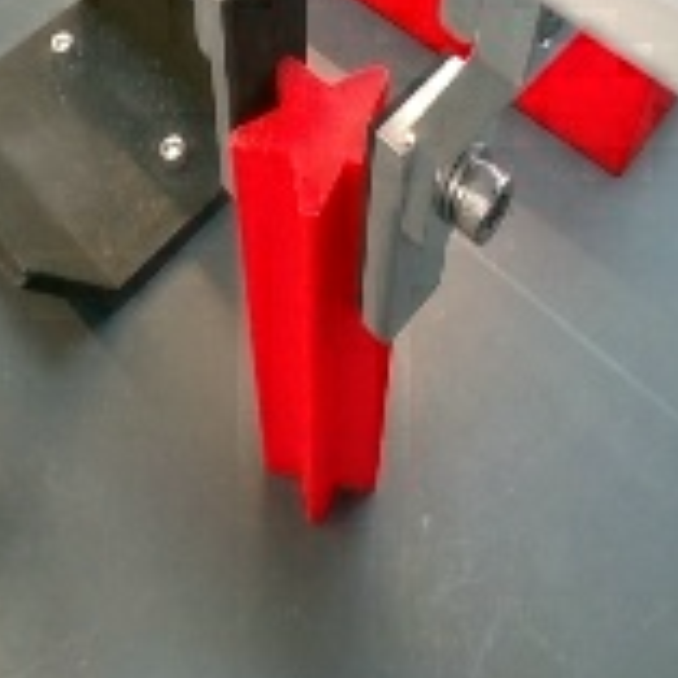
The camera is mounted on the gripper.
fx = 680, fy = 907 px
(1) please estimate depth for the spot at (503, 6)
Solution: approximately 10.0 cm
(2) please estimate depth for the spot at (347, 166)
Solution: approximately 13.6 cm
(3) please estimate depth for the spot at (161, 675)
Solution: approximately 18.1 cm
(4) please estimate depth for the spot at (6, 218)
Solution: approximately 21.8 cm
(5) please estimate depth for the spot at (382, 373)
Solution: approximately 17.4 cm
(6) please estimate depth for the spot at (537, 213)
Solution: approximately 25.9 cm
